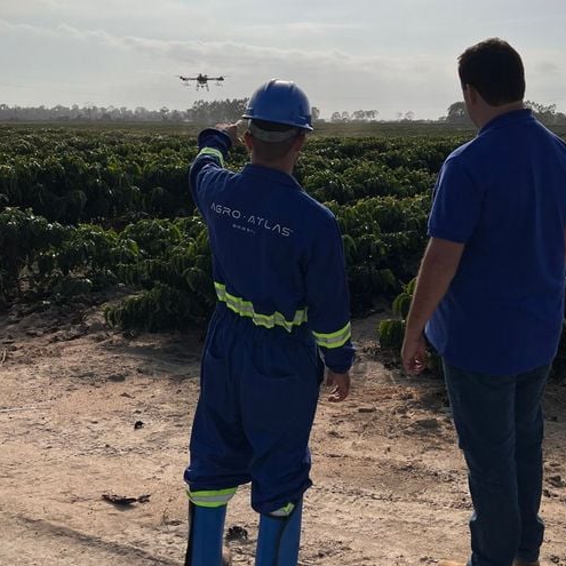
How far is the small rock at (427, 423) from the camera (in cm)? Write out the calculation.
Edges: (414, 423), (438, 423)
Physical span ≈ 14.4 cm
Span in the image = 438 − 414 = 24 px
Focal length ≈ 790 px
Distance = focal length × physical span / span in the image = 790 × 14.4 / 24 = 474.0 cm
